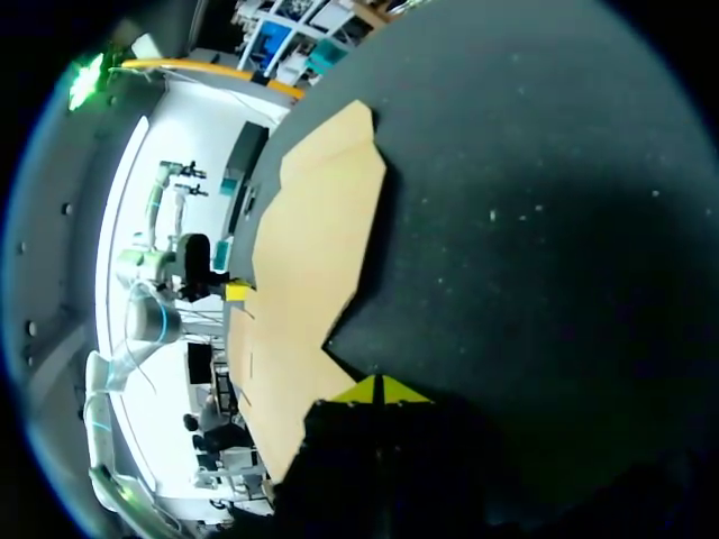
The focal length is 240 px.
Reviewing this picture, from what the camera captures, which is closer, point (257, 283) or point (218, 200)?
point (257, 283)

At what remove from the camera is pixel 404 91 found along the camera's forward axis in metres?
0.117

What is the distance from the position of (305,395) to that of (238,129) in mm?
3622

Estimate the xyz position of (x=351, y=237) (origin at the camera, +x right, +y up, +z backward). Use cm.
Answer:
(-1.4, 2.8, -12.6)

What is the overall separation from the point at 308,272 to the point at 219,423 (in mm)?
2893

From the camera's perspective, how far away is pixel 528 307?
0.197 ft

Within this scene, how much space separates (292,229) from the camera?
20.8 centimetres

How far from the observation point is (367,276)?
11.8cm

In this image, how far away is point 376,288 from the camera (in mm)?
112

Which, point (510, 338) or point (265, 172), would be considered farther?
point (265, 172)

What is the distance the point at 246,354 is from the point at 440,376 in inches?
12.86

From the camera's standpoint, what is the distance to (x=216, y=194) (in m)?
2.348

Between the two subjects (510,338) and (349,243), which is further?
(349,243)

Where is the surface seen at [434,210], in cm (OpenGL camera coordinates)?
(2.4, 3.2, -9.2)

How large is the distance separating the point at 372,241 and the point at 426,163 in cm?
4.8

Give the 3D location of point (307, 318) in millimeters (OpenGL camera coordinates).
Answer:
(-49, -21, -160)

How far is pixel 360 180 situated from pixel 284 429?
217mm

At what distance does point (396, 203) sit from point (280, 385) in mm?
184

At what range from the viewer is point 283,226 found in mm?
232

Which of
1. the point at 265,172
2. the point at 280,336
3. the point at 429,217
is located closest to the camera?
the point at 429,217

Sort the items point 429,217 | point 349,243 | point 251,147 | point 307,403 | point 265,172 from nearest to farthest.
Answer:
point 429,217, point 349,243, point 307,403, point 265,172, point 251,147

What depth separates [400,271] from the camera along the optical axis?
10.2 cm

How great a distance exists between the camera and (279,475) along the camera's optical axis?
0.622 feet
